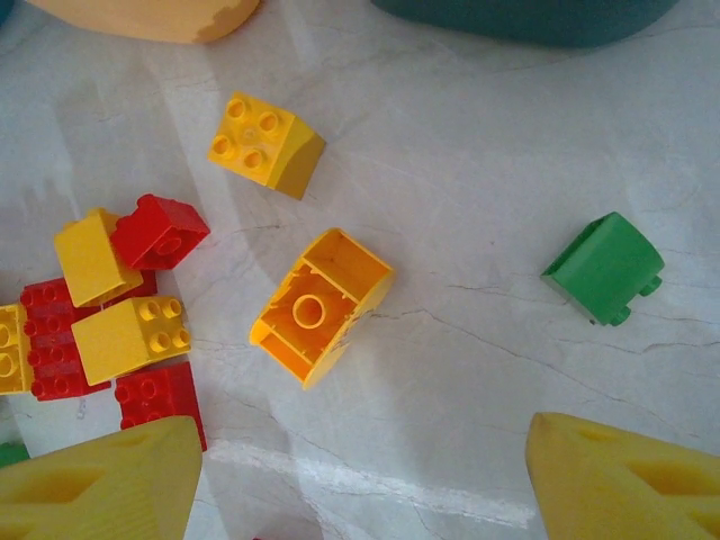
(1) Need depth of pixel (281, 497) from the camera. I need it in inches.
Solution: 8.6 in
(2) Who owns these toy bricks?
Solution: The photo can't tell me who owns them.
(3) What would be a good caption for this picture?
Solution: Toy bricks scattered on a marbled surface
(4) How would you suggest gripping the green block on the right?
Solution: Close the jaws gently on two opposite flat sides, keeping clear of the curved face.
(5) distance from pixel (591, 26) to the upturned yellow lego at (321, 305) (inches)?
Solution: 5.6 in
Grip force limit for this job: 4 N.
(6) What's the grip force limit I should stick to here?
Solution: The grip force limit for this job is 4 N.
